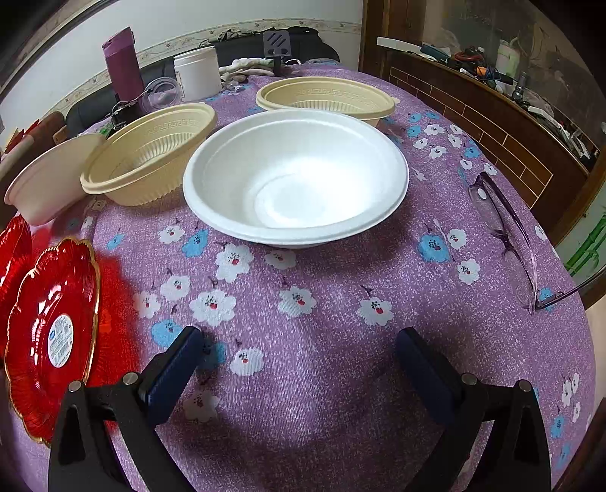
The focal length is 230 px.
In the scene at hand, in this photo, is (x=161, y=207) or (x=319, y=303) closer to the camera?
(x=319, y=303)

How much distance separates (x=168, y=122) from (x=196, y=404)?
27.7 cm

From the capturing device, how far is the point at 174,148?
13.5 centimetres

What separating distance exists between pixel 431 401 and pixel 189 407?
110 mm

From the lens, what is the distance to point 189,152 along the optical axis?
15.2 cm

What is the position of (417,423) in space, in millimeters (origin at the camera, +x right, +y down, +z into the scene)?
(59, 82, 84)

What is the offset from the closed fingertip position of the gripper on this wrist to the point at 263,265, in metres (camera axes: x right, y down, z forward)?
(-0.022, -0.034, 0.006)

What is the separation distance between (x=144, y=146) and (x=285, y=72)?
15.18 inches

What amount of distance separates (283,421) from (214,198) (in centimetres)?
12.6

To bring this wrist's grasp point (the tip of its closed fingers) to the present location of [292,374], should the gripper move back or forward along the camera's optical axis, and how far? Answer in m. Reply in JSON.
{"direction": "back", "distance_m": 0.028}

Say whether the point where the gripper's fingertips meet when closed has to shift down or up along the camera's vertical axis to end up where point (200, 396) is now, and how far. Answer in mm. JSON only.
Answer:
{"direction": "down", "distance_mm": 31}

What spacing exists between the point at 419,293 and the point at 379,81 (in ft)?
1.281

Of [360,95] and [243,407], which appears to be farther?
[360,95]

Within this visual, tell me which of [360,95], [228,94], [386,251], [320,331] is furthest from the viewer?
[228,94]

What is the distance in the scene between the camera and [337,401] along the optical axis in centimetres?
9.4

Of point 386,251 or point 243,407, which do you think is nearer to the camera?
point 243,407

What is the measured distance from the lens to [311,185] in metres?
0.162

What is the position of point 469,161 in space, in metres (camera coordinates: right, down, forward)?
(0.190, -0.112, 0.191)

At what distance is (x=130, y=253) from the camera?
0.143 m

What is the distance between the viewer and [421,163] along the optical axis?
0.197 metres

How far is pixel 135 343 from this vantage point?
0.108 metres

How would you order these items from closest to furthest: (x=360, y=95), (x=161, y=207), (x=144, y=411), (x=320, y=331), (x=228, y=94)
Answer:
1. (x=144, y=411)
2. (x=320, y=331)
3. (x=161, y=207)
4. (x=360, y=95)
5. (x=228, y=94)

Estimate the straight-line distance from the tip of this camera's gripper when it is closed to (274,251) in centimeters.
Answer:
4.7

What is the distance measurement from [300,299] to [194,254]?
7.7 centimetres

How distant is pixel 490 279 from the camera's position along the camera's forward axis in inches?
4.73

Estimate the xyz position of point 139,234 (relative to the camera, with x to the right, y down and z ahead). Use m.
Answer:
(-0.127, -0.021, 0.153)

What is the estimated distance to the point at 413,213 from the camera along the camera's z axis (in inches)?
5.88
